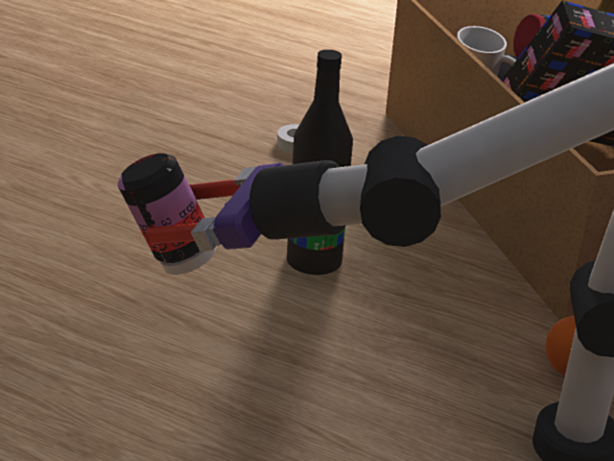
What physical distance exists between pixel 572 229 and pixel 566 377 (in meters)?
0.26

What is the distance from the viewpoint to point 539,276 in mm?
1566

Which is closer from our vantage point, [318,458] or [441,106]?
[318,458]

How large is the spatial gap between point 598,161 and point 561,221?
431 millimetres

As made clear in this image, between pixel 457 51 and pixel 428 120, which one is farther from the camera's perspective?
pixel 428 120

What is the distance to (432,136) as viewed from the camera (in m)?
1.83

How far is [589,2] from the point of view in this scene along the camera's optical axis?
200.4 centimetres

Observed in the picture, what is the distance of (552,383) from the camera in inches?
56.02

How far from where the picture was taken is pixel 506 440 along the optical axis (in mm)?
1334

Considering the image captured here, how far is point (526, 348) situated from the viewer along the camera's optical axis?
1478mm

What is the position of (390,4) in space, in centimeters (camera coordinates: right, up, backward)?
(16.9, 45.5, -240.4)

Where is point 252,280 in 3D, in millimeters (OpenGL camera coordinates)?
(-71, -66, -1565)

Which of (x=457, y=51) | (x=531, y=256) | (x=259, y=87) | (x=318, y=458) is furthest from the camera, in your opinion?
(x=259, y=87)

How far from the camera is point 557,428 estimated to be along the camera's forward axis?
1300 mm

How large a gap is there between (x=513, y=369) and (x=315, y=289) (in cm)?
28.0

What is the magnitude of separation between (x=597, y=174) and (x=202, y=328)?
0.51m

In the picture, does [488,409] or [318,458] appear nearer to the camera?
[318,458]

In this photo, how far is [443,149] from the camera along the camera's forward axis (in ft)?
3.42

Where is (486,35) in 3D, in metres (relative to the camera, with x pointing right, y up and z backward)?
(0.278, 0.302, -1.845)

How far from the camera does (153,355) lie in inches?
56.01

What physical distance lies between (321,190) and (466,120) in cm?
68.0

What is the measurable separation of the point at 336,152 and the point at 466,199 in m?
0.33

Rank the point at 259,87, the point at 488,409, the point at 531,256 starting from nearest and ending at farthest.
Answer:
the point at 488,409 < the point at 531,256 < the point at 259,87
